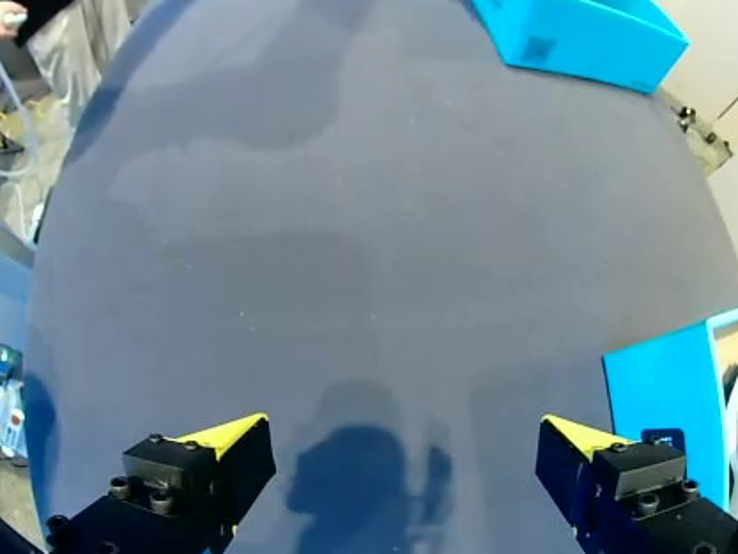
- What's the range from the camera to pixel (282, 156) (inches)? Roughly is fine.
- Approximately 15 in.
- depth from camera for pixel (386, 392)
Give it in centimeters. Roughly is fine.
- Approximately 30 cm.
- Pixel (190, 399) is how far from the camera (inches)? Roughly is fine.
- Approximately 11 in.
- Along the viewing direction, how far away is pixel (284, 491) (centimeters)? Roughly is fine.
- Approximately 27 cm.
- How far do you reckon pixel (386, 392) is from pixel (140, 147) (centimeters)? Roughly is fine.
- Approximately 41 cm.
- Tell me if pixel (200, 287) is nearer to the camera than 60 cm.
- Yes.
